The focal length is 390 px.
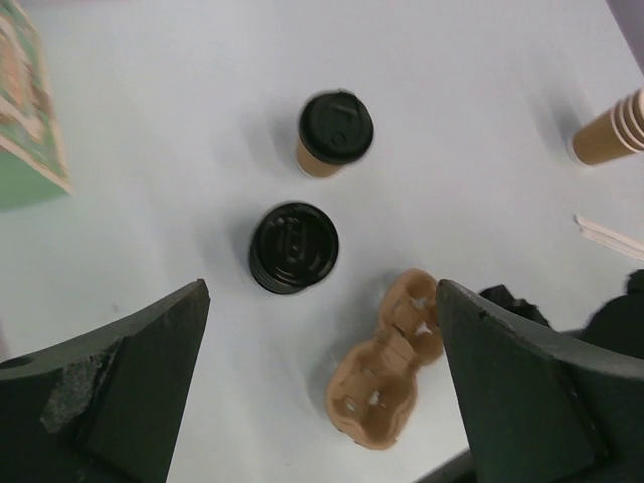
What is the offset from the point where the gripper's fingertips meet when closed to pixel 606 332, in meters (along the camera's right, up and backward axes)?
(0.159, -0.031, -0.068)

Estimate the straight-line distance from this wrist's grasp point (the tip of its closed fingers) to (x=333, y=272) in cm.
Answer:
35.4

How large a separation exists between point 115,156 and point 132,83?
3.89 inches

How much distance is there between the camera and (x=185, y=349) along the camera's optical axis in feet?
0.416

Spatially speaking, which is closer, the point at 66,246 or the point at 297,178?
the point at 66,246

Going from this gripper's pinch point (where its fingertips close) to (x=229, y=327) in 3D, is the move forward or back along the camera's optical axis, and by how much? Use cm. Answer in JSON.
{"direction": "forward", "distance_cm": 30.4}

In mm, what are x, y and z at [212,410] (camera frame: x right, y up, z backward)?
(-124, -183, -432)

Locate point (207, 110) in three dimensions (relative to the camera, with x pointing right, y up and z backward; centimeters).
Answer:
(-15.0, 17.2, -49.9)

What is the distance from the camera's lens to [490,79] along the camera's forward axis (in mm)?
644

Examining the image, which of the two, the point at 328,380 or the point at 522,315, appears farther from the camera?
the point at 328,380

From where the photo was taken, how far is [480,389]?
10.8 cm

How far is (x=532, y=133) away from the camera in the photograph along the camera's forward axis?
646 mm

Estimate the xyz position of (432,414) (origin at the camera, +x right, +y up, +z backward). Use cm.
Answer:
(13.7, -21.8, -50.2)

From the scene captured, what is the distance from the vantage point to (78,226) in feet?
1.413

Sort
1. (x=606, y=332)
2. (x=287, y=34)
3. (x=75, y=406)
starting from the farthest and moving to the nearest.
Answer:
(x=287, y=34) > (x=606, y=332) > (x=75, y=406)

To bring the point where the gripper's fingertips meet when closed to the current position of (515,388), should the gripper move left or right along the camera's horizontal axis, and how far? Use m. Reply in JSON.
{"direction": "right", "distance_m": 0.045}

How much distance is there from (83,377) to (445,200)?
55.2 cm

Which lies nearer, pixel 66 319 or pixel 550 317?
pixel 66 319

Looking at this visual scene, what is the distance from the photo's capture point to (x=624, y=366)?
7.1 cm

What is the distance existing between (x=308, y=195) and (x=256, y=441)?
0.982ft

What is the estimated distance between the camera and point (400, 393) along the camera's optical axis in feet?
1.517

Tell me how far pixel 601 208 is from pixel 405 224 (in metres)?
0.372

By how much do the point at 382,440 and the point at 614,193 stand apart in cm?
58.0

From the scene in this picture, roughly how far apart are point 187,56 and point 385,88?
280 mm

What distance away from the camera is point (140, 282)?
1.433 feet

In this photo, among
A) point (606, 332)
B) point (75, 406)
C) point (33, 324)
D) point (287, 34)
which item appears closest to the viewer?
point (75, 406)

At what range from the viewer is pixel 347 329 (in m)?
0.493
